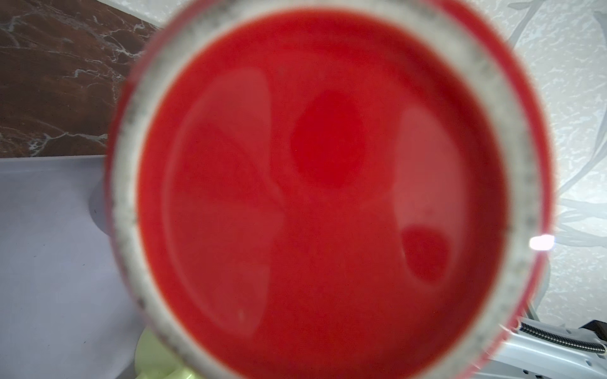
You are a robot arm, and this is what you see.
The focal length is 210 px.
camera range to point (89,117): 26.3 cm
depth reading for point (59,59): 26.0 cm
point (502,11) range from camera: 49.9 cm
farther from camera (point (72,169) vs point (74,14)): point (74,14)
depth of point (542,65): 48.3 cm
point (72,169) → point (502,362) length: 58.5 cm
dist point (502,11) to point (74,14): 82.5 cm
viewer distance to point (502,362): 29.5 cm
